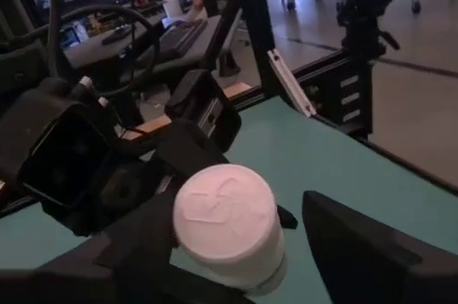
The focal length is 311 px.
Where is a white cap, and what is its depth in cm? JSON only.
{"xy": [224, 216], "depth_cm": 9.5}
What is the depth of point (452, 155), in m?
1.524
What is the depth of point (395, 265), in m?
0.060
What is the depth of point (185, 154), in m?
0.163
